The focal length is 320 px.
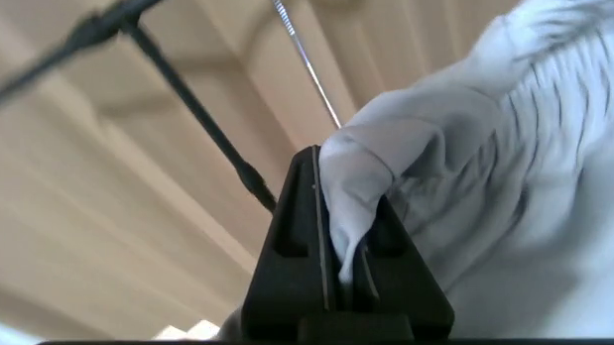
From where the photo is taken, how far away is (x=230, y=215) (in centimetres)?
87.4

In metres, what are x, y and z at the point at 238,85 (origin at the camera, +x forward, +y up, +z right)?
(0.667, 0.178, -0.141)

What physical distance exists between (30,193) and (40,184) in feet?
0.183

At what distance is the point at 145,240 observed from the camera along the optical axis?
93.6cm

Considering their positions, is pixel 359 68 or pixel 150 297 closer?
pixel 359 68

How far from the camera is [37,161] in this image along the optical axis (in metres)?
0.708

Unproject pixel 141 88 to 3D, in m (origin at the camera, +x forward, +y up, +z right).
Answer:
(0.628, 0.163, -0.323)

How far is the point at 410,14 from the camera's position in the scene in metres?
0.560

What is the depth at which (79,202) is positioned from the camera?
812 millimetres

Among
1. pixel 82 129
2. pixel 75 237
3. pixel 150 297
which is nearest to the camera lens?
pixel 82 129

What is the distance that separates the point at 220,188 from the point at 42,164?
39.1 centimetres

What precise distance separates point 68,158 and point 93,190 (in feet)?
0.339

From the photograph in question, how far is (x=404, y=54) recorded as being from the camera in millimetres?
621

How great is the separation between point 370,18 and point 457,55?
19.8 centimetres

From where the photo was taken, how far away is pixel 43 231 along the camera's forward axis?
0.890 m

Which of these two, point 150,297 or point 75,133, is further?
point 150,297

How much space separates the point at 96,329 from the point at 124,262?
58.3 cm

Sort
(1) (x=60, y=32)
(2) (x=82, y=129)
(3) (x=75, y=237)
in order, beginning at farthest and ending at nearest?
1. (3) (x=75, y=237)
2. (2) (x=82, y=129)
3. (1) (x=60, y=32)

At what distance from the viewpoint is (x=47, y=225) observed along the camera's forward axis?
869 mm

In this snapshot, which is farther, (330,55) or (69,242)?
(69,242)

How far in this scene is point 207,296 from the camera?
3.969ft

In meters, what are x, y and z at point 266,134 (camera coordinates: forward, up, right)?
(0.747, 0.088, -0.094)

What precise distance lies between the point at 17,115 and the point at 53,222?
355 millimetres
